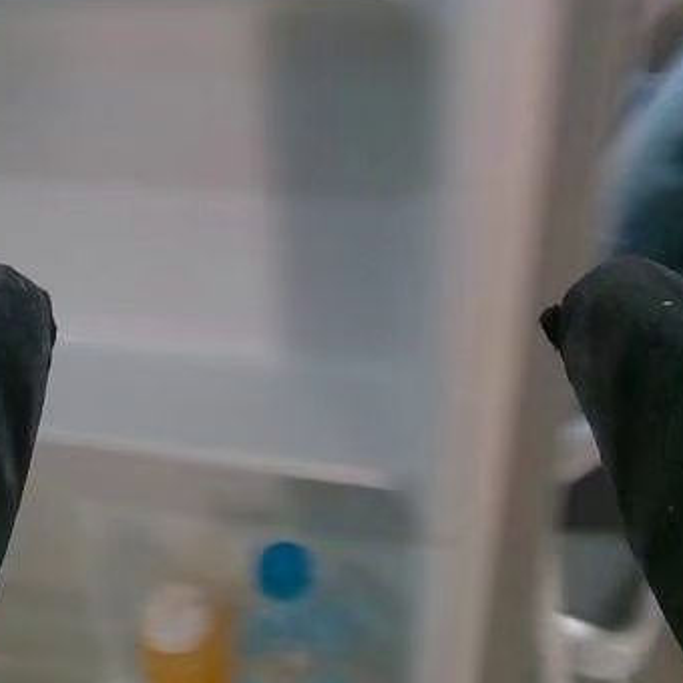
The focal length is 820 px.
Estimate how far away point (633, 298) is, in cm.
8.8
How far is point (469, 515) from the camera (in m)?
0.30
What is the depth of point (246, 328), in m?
0.39
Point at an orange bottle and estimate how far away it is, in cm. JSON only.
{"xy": [183, 657], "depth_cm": 45.4}
